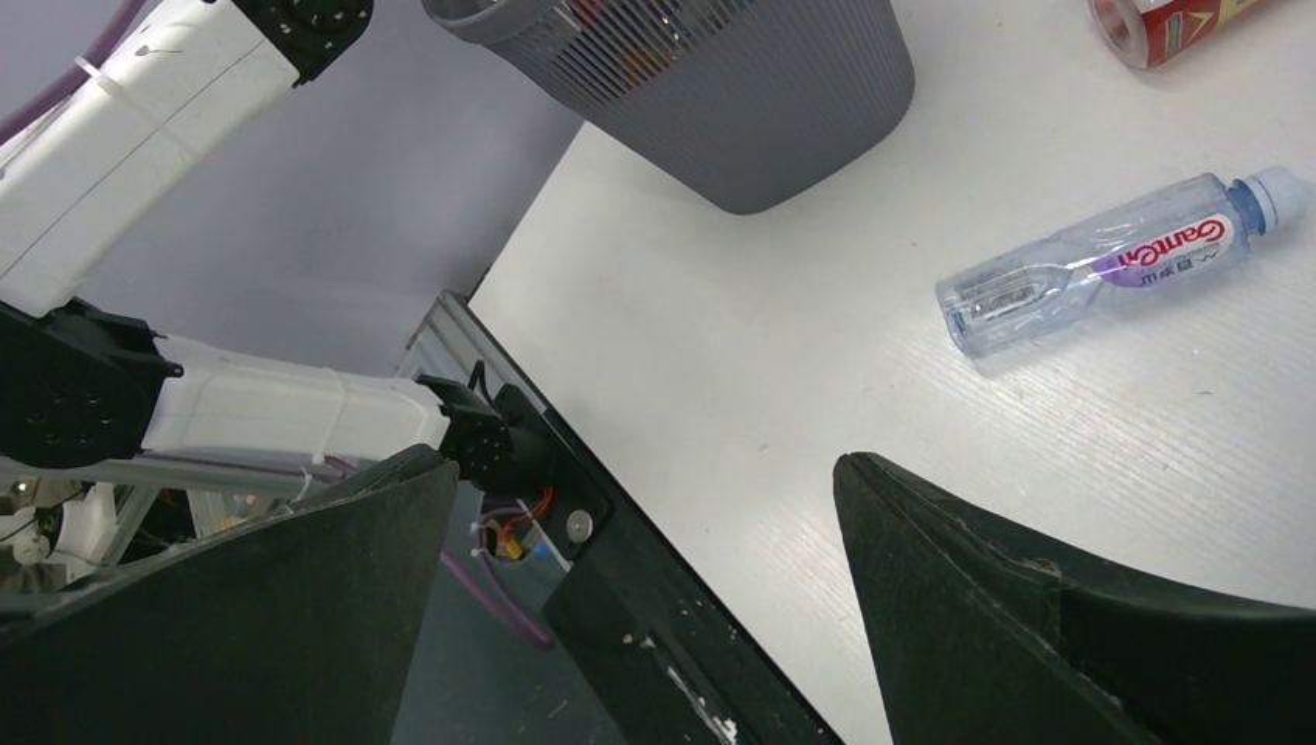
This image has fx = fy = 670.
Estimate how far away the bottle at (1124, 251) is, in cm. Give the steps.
True span: about 4.9 cm
Opposite edges: (1110, 211), (1140, 292)
Span in pixels = sqrt((1140 - 1110)^2 + (292 - 211)^2) = 86 px
Distance from the camera = focal length * true span / span in pixels = 670 * 4.9 / 86 = 38.2 cm
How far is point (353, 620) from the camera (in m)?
0.100
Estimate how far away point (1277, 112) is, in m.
0.384
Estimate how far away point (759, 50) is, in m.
0.407
